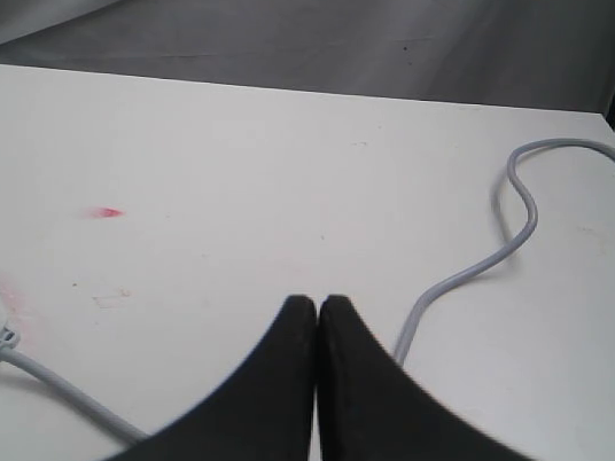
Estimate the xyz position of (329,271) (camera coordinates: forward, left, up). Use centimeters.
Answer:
(41.4, -1.6, -3.0)

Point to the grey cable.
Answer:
[467, 272]

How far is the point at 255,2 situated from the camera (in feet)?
3.84

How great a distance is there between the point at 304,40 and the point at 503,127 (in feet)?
2.25

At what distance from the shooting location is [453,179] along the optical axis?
53.7 centimetres

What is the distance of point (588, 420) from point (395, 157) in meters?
0.32

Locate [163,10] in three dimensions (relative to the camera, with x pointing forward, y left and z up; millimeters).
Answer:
(1183, 303, 463)

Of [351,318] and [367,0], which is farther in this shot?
[367,0]

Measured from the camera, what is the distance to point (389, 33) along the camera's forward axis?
1202mm

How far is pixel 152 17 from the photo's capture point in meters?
1.19

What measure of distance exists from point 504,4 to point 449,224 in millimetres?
872

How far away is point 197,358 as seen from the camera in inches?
13.45

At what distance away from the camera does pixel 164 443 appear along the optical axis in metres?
0.06

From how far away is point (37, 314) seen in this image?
1.197 feet

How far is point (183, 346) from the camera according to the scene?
0.35 m

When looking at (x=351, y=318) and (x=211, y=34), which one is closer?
(x=351, y=318)

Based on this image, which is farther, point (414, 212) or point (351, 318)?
point (414, 212)

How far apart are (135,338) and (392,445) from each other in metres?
0.31
